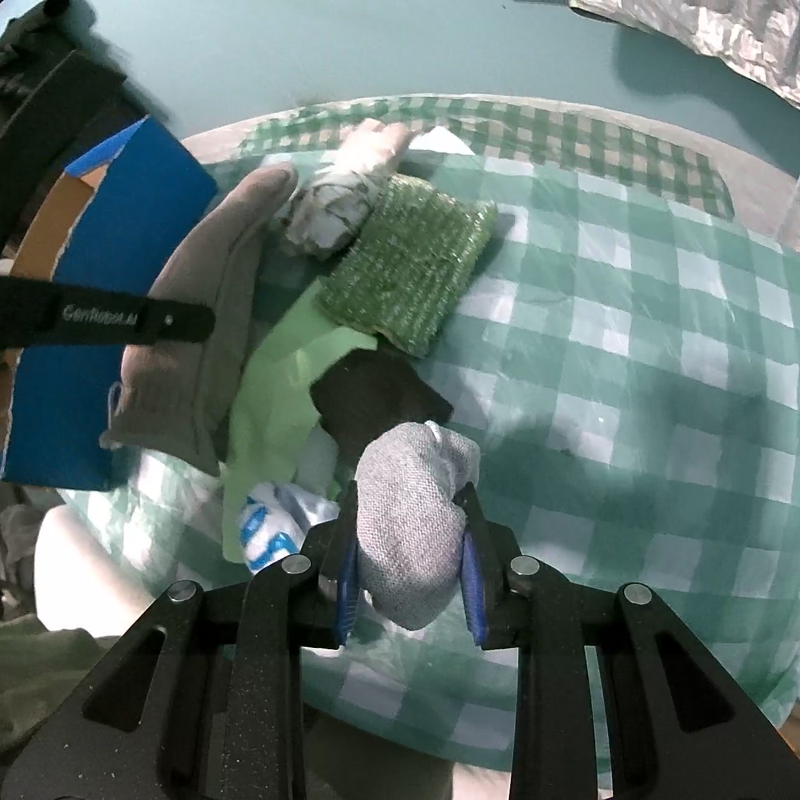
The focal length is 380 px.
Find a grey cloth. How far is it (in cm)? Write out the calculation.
Position in the image: (411, 473)
Edges: (357, 514), (462, 534)
Apparent size = sqrt((462 - 357)^2 + (534 - 514)^2) = 107 px
Real size ≈ 2.7 cm
Depth = focal length * real size / apparent size = 380 * 2.7 / 107 = 9.6 cm
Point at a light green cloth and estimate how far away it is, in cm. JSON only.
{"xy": [274, 415], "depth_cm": 21.3}
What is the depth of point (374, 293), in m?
0.213
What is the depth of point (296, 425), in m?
0.204
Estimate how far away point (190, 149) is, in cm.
90.0
